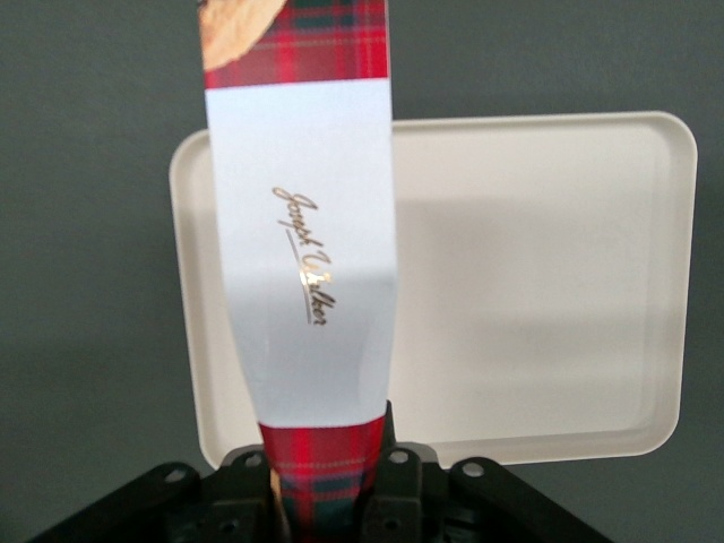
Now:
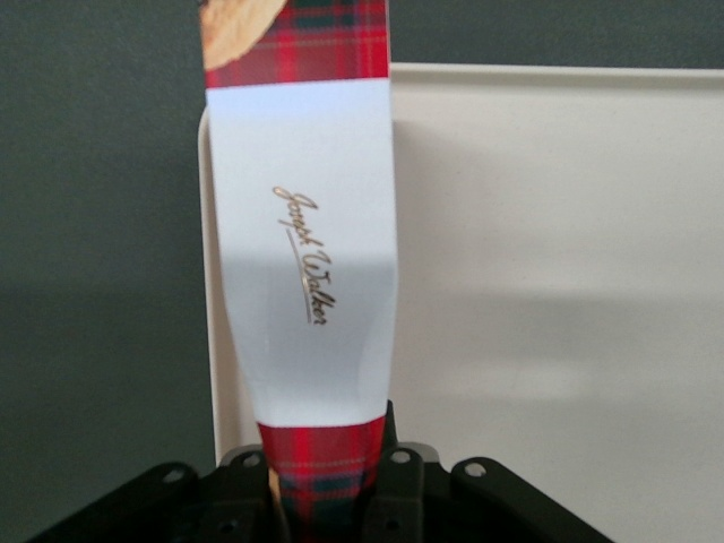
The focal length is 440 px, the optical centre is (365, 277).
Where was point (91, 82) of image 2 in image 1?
[115, 154]
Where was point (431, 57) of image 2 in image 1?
hidden
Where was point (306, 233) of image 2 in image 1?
moved
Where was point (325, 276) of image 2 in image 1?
moved
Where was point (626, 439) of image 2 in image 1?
[474, 359]
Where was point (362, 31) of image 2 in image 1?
moved
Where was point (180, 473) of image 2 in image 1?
on the gripper
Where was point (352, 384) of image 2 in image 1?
moved
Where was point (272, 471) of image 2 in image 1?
on the gripper
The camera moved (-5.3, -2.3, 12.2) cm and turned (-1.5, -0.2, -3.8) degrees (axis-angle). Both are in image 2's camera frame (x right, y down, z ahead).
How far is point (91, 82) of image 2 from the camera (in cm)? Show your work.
In image 1: (115, 154)
Lens distortion: small
Without the rotation = (115, 154) rotated by (1.5, 0.2, 3.8) degrees = (124, 125)
Disparity in y = 125 - 82 = 43 px
Pixels from centre = 125 - 277 = -152 px
Depth = (focal length * move down - pixels from centre * move ahead) / disparity = (440 * (-2.3) - (-152) * 12.2) / 43 = (-1012 - (-1854.4)) / 43 = 842.4 / 43 = 19.6 cm
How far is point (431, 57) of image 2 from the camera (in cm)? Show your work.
In image 1: hidden, so can't triangulate
Estimated depth: about 19.3 cm
